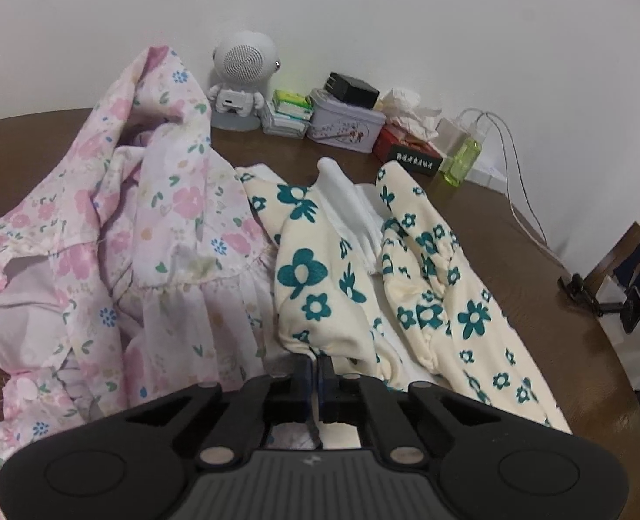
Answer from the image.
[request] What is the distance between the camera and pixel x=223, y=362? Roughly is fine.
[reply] 13 centimeters or so.
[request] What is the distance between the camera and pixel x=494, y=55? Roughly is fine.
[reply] 42 centimeters or so.
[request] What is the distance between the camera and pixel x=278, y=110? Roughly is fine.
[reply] 39 centimeters or so.
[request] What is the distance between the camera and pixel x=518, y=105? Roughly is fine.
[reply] 51 centimeters or so.
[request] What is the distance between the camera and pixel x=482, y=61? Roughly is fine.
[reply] 43 centimeters or so.
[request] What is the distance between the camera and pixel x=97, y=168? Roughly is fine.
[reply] 14 centimeters or so.
